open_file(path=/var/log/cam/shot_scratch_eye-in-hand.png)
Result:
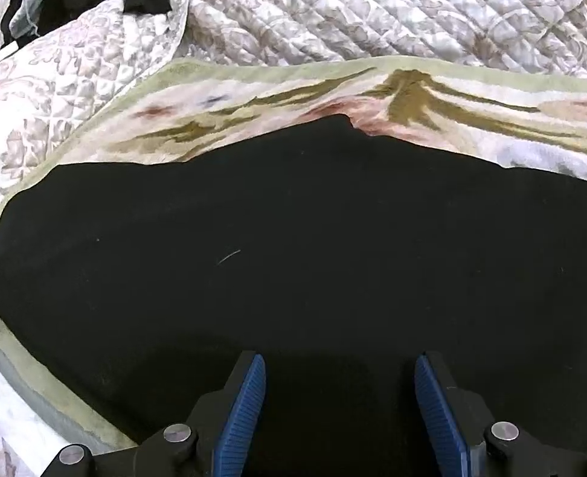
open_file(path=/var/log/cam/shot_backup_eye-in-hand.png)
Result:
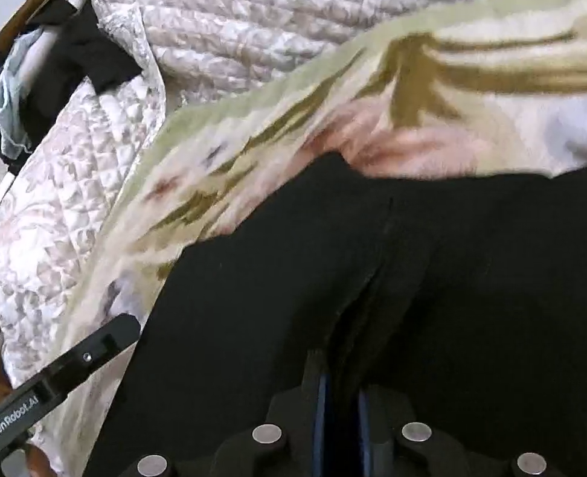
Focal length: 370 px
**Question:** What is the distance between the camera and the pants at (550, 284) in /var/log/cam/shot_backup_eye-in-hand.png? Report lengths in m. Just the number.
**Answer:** 0.094

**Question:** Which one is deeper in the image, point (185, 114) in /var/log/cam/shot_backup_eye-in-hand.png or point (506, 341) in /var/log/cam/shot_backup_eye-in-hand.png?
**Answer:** point (185, 114) in /var/log/cam/shot_backup_eye-in-hand.png

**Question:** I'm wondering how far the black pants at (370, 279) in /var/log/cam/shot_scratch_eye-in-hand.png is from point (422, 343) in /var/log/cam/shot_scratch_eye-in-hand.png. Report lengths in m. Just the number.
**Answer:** 0.037

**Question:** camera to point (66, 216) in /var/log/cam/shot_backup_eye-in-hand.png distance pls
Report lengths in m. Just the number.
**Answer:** 0.430

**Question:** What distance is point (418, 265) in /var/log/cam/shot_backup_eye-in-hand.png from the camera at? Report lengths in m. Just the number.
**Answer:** 0.127

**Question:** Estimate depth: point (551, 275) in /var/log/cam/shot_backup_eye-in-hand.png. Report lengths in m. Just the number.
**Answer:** 0.095

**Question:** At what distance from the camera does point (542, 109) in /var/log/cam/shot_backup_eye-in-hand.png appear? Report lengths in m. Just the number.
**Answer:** 0.152

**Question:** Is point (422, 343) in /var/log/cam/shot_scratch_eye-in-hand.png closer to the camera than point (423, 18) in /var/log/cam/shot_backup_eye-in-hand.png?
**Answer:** yes

